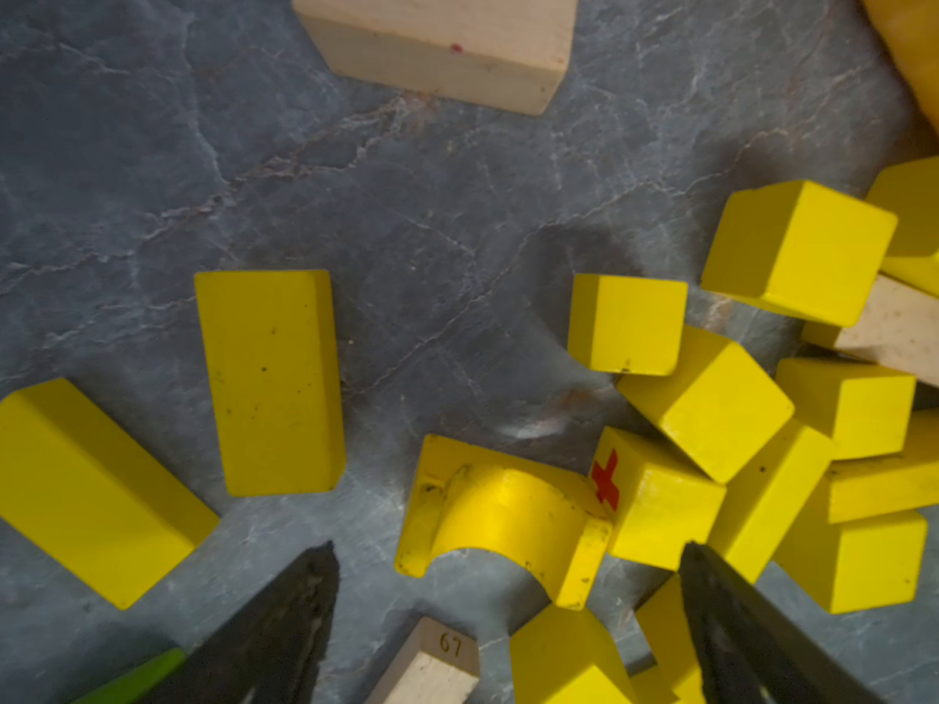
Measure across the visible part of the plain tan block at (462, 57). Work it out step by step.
True size ≈ 6.0 cm
Opposite edges: (324, 57), (569, 57)
Size in pixels = 569 - 324 = 245 px
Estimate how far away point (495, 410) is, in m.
0.134
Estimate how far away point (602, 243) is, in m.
0.126
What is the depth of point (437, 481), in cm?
10.6
